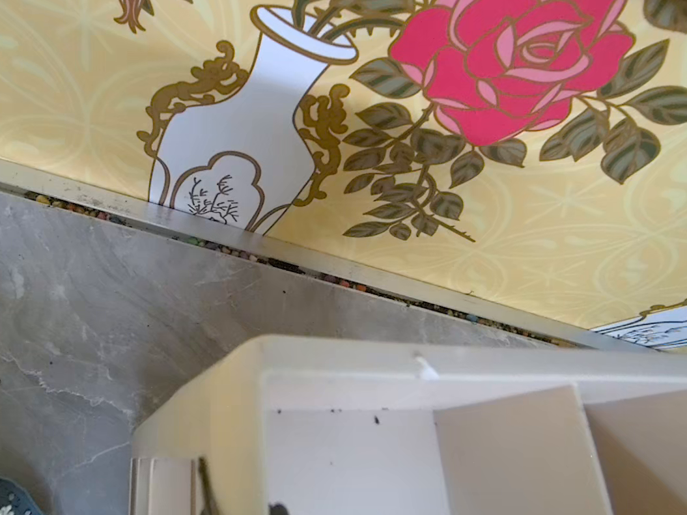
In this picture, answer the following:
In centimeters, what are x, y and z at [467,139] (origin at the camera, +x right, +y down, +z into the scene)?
(7.9, -7.5, 33.7)

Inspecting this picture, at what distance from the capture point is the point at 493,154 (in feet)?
1.146

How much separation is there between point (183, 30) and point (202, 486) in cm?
24.5

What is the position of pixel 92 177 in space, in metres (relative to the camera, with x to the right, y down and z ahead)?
(-0.227, -0.070, 0.360)

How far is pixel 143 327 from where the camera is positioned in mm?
333

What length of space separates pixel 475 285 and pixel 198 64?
1.211 ft

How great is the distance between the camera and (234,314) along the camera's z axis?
378 millimetres

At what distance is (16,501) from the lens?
243 mm

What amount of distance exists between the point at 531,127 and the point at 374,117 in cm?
10.0

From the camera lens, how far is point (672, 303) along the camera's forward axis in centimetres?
55.0

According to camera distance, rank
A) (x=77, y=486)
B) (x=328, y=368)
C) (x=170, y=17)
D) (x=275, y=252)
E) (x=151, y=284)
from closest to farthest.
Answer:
(x=328, y=368), (x=170, y=17), (x=77, y=486), (x=151, y=284), (x=275, y=252)

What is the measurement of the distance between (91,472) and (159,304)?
0.133 m

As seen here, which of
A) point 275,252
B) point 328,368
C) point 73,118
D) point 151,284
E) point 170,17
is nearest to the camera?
point 328,368

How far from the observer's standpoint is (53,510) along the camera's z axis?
0.256 metres

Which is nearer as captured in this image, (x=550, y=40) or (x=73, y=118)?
(x=550, y=40)

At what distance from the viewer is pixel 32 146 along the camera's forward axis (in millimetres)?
323

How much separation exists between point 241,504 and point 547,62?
0.934 ft

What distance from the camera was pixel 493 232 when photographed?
17.15 inches

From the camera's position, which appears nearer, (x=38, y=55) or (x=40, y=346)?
(x=38, y=55)

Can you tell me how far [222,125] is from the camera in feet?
1.029

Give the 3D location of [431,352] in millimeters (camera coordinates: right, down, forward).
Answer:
(19, 21, 110)

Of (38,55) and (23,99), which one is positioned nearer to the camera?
(38,55)

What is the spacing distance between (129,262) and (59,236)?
62 mm
